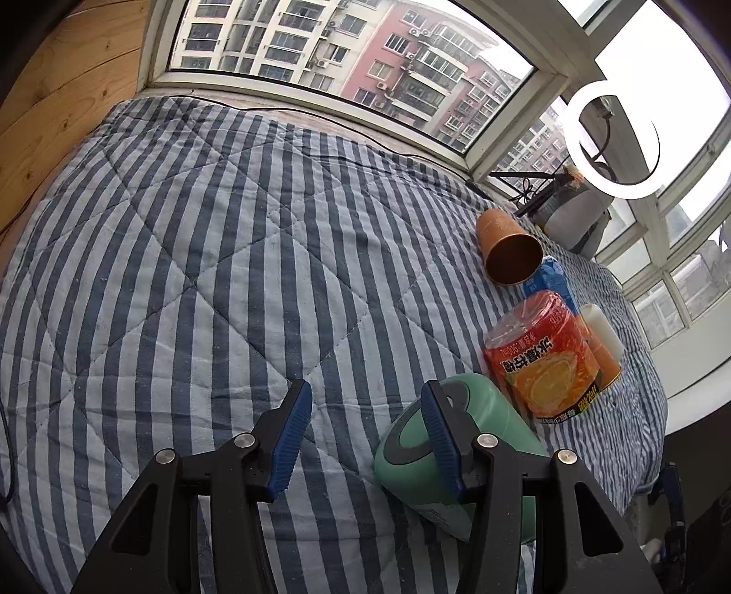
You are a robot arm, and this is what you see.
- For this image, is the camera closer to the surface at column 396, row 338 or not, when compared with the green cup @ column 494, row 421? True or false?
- false
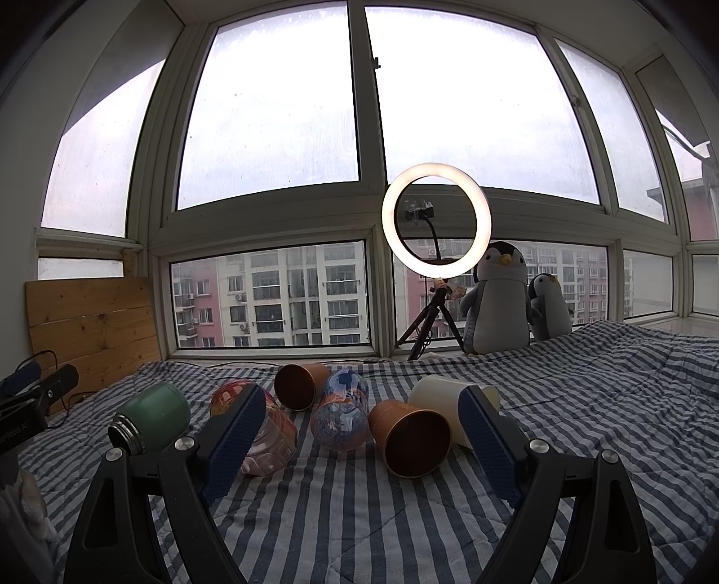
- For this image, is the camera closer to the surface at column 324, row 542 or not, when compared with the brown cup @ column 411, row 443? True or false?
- true
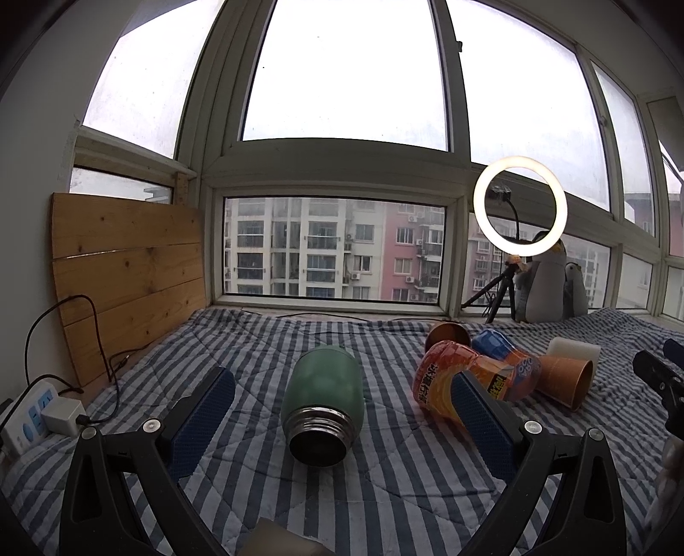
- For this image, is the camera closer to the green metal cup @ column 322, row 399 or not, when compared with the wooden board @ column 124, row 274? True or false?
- true
